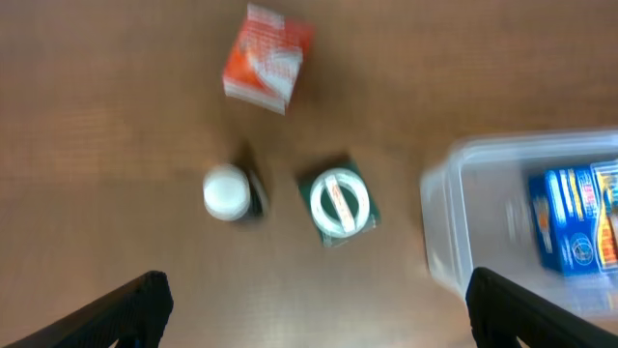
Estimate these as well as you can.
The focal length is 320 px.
(1) How far ahead, along the approach direction, is the red cardboard ActiFast carton near (x=273, y=42) from the gripper fingers in centimetres?
Solution: 26.9
(2) Right or left: which way to slide the gripper toward the red cardboard ActiFast carton near (x=273, y=42)?
Solution: left
(3) left or right for the blue pack near (x=574, y=191)
Solution: right
